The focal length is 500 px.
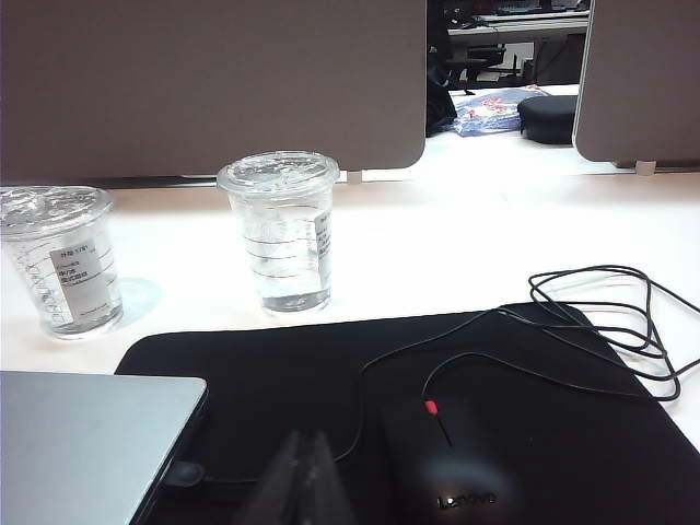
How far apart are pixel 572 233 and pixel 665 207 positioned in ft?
0.489

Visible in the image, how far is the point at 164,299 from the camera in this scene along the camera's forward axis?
462mm

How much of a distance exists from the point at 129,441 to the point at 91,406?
0.045m

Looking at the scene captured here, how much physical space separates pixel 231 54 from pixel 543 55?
2.720 m

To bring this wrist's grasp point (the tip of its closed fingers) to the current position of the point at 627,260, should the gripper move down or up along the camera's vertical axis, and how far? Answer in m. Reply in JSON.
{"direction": "up", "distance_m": 0.037}

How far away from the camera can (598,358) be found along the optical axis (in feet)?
1.159

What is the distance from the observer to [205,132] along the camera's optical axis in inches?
27.70

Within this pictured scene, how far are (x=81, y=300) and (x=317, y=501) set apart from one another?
14.82 inches

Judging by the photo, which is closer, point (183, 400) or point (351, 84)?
point (183, 400)

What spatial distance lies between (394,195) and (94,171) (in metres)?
0.440

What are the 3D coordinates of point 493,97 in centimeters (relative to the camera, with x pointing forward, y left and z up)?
(104.1, -28.7, 34.0)

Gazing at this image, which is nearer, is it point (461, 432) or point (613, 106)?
point (461, 432)

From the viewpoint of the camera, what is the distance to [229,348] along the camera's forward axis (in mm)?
382

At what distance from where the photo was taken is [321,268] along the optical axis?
41.3 cm

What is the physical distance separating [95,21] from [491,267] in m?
0.573

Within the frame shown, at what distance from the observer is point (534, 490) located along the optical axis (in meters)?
0.262

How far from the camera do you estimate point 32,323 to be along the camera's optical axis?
43.8 centimetres

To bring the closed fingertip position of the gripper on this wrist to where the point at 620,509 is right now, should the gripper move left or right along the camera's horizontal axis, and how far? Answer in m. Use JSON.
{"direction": "right", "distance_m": 0.141}

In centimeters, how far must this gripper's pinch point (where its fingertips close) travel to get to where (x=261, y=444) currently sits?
21.8

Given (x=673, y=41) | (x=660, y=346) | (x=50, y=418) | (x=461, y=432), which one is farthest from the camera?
(x=673, y=41)

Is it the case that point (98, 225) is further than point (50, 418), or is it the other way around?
point (98, 225)

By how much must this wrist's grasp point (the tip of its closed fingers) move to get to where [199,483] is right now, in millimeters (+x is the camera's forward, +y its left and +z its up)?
(167, 74, -80)

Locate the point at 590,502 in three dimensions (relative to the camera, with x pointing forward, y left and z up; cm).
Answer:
(25.4, -11.9, -12.3)

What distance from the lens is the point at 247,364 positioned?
36.3cm

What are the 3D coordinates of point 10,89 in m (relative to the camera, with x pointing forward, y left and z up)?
(0.668, 0.465, 0.231)

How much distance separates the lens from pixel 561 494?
0.850 feet

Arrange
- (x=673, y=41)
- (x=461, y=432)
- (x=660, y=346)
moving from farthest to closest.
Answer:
(x=673, y=41)
(x=660, y=346)
(x=461, y=432)
